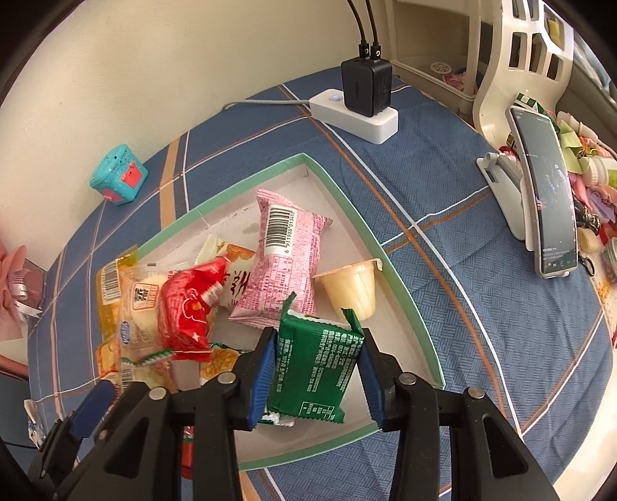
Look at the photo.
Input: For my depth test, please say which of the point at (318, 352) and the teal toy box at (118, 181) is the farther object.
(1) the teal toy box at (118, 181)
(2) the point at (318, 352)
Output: 1
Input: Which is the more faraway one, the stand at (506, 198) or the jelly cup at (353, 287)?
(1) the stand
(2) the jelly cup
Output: 1
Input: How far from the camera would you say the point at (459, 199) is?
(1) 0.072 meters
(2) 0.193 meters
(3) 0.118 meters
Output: 2
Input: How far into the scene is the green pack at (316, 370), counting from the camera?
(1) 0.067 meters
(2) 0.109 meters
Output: 2
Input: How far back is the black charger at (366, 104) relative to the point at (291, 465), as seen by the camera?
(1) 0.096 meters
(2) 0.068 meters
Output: 2
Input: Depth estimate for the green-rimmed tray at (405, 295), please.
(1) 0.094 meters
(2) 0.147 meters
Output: 2
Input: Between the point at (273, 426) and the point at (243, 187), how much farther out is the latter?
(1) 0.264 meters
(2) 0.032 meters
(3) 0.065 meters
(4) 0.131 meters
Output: 3
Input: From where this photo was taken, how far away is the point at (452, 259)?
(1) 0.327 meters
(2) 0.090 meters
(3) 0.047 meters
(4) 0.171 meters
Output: 4
